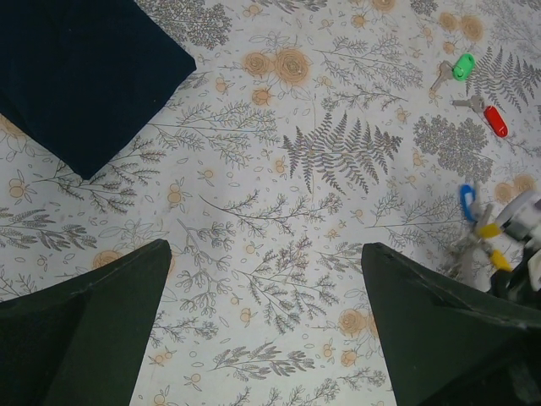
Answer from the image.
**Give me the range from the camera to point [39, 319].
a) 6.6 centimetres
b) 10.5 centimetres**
a)

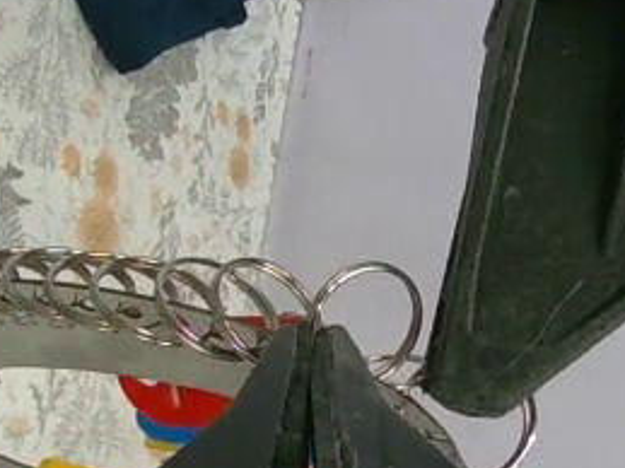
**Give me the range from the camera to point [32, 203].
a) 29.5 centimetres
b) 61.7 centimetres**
b)

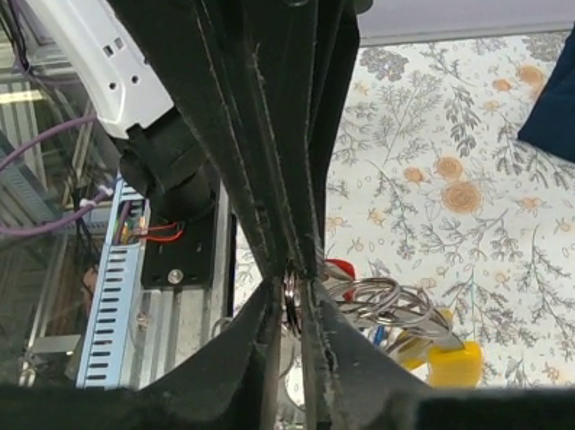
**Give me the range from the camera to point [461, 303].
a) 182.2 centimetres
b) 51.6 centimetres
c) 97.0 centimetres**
b)

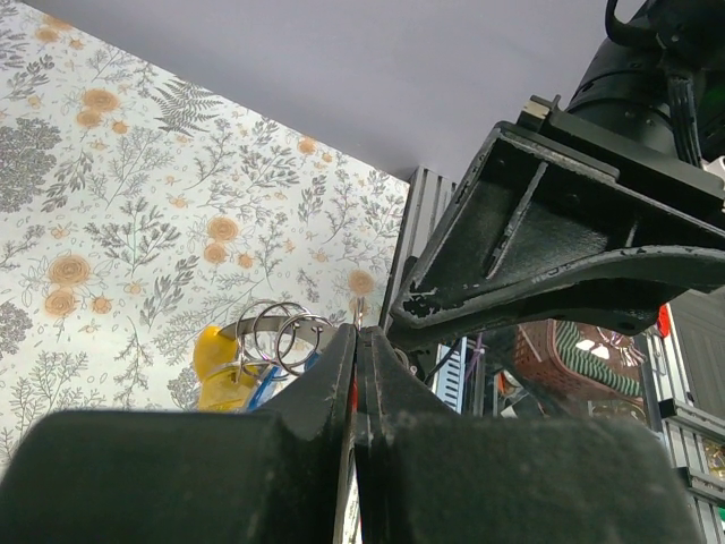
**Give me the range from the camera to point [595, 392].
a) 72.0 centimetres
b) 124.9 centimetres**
a)

